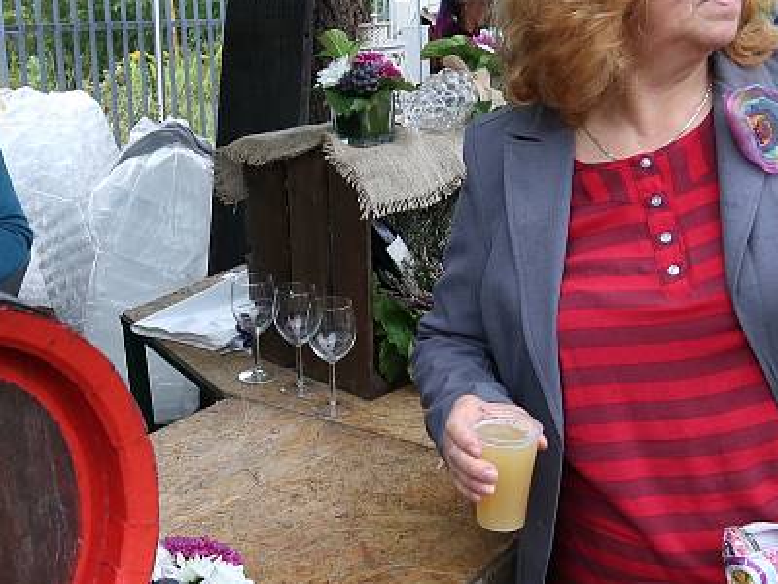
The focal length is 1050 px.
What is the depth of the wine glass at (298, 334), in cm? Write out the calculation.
Opposite edges: (302, 283), (297, 395)
True size ≈ 24.3 cm
Apparent size = √((302 - 297)² + (395 - 283)²) = 112 px
Distance from the camera = focal length · true size / apparent size = 1050 · 24.3 / 112 = 227.8 cm
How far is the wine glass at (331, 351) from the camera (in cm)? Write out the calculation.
Opposite edges: (353, 306), (327, 416)
True size ≈ 24.1 cm
Apparent size = √((353 - 327)² + (416 - 306)²) = 113 px
Distance from the camera = focal length · true size / apparent size = 1050 · 24.1 / 113 = 223.9 cm
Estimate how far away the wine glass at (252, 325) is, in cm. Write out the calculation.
Opposite edges: (249, 270), (253, 384)
True size ≈ 27.9 cm
Apparent size = √((253 - 249)² + (384 - 270)²) = 114 px
Distance from the camera = focal length · true size / apparent size = 1050 · 27.9 / 114 = 257.0 cm
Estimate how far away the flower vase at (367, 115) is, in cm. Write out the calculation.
Opposite edges: (333, 118), (394, 118)
True size ≈ 14.3 cm
Apparent size = 394 - 333 = 61 px
Distance from the camera = focal length · true size / apparent size = 1050 · 14.3 / 61 = 246.1 cm
